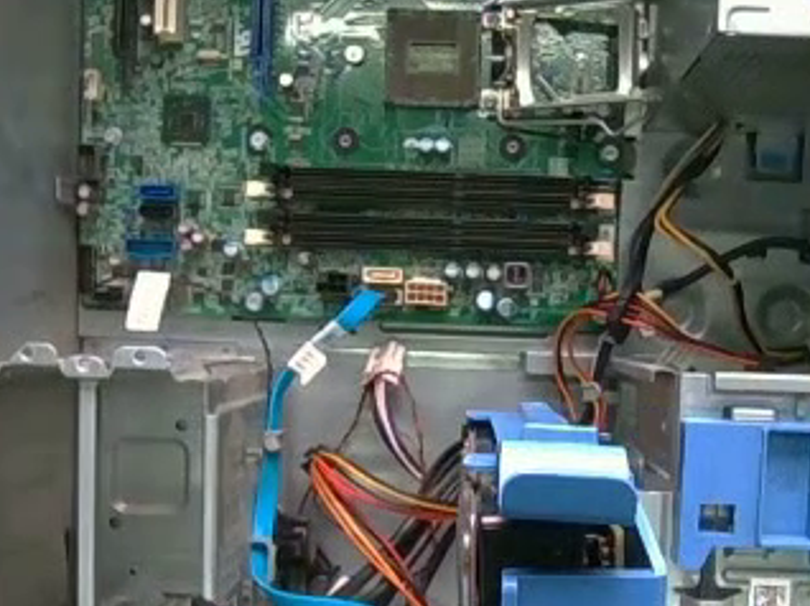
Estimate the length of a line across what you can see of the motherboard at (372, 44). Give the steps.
Real size ≈ 24.5 cm
Opposite edges: (86, 30), (643, 58)
Size in pixels = √((643 − 86)² + (58 − 30)²) = 558 px
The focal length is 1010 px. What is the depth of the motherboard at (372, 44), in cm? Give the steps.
Depth = focal length × real size / size in pixels = 1010 × 24.5 / 558 = 44.3 cm
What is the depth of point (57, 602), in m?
0.44
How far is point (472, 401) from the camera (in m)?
0.46
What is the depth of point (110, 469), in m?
0.47
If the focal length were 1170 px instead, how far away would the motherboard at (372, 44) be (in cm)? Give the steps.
Depth = focal length × real size / size in pixels = 1170 × 24.5 / 558 = 51.4 cm
